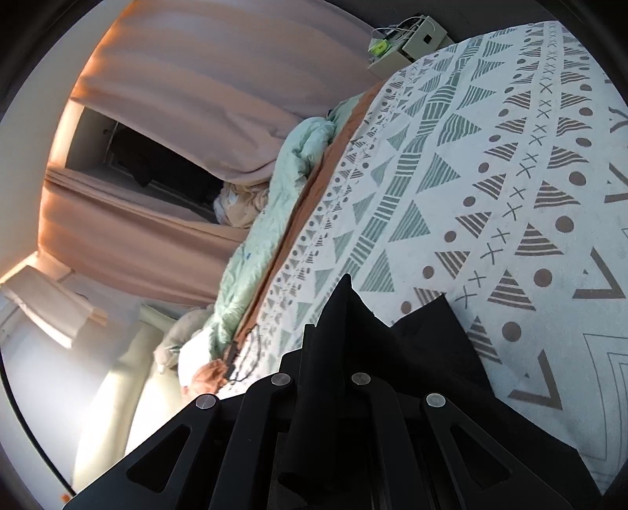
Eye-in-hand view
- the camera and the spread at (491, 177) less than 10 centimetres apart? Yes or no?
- No
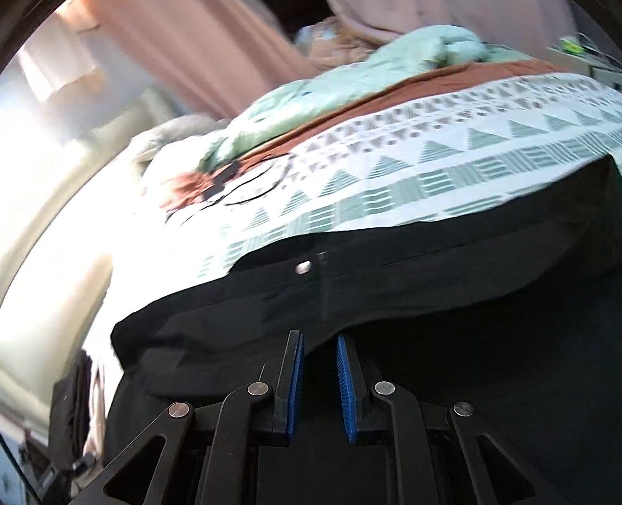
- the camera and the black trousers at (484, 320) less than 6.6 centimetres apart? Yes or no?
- No
